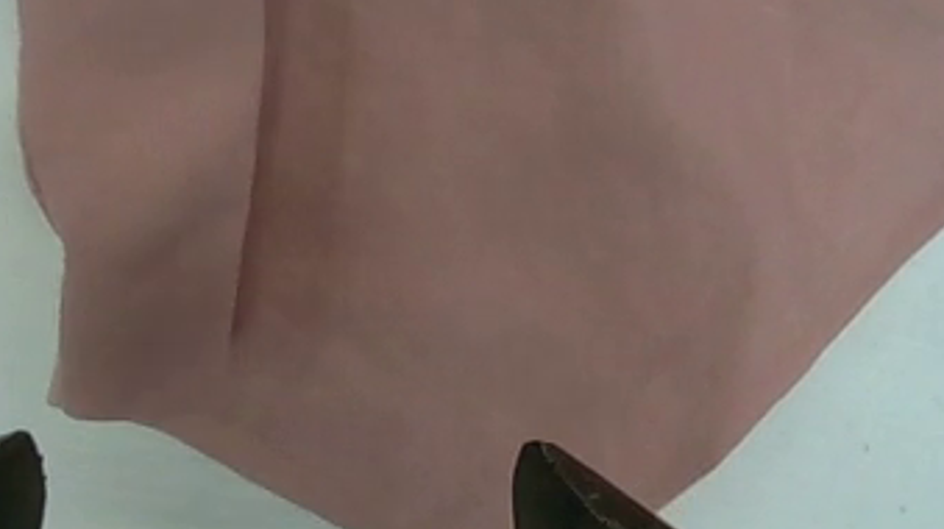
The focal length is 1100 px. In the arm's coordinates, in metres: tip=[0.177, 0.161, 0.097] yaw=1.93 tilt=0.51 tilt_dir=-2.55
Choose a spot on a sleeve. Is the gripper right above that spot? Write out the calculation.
Sleeve: at (349, 165)
Going straight down, the gripper lands at: (342, 281)
Offset right in the image ≈ 0.001 m
Offset up in the image ≈ 0.024 m
Image right, in the arm's axes = (cos(yaw), sin(yaw)) = (cos(1.93), sin(1.93)) = (-0.352, 0.936)
Image up, in the arm's axes = (-sin(yaw), cos(yaw)) = (-0.936, -0.352)
Move = offset right × image right + offset up × image up = 0.001 × (-0.352, 0.936) + 0.024 × (-0.936, -0.352) = (-0.023, -0.008) m
New position = tip + move = (0.177, 0.161) + (-0.023, -0.008) = (0.154, 0.153) m
Length of the move = √((-0.023)² + (-0.008)²) = 0.024 m
Lined up (within 0.02 m)? 0.024 ≥ 0.02, so no
